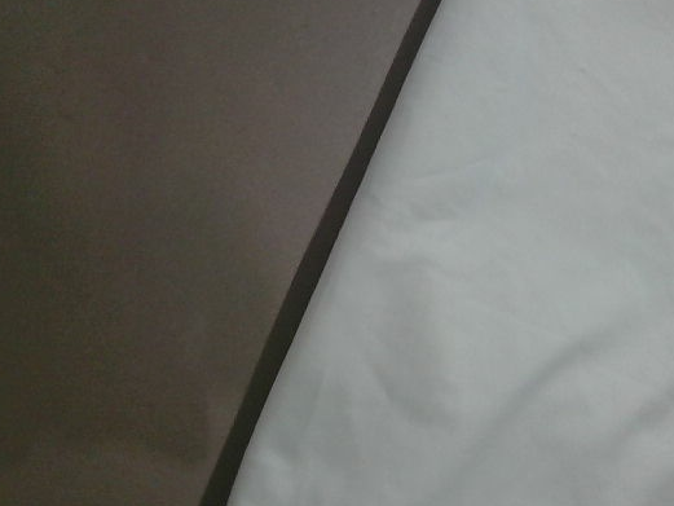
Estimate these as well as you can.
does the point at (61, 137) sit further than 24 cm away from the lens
No.

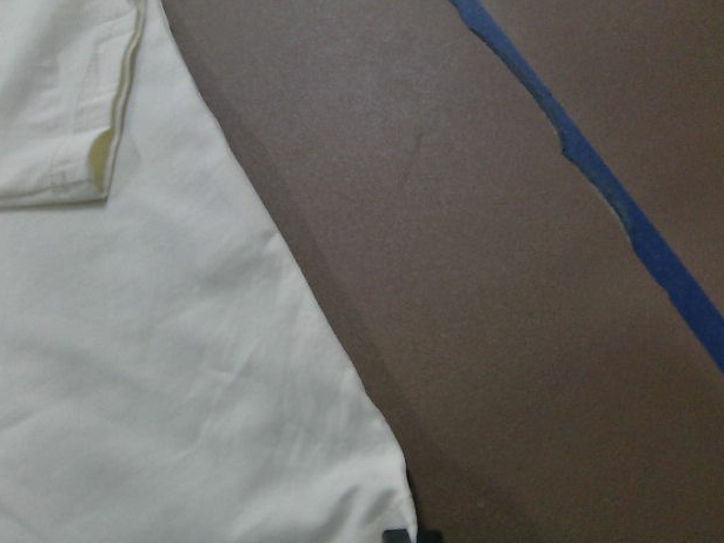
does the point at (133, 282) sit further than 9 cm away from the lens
Yes.

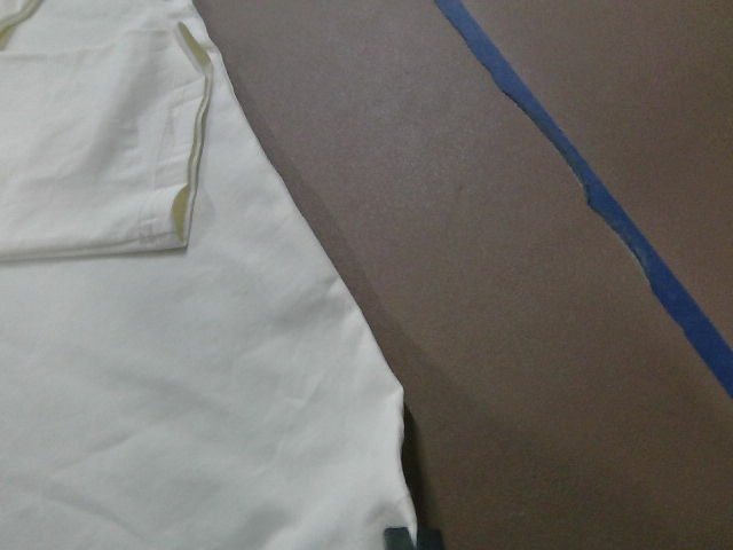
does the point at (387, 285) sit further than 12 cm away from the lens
Yes.

